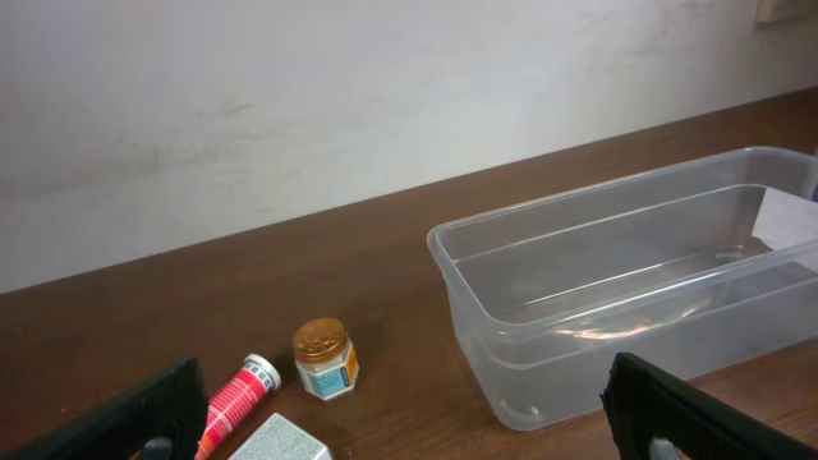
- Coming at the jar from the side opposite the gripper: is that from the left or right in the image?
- Left
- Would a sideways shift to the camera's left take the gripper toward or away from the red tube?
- Toward
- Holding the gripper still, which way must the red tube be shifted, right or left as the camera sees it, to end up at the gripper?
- Right
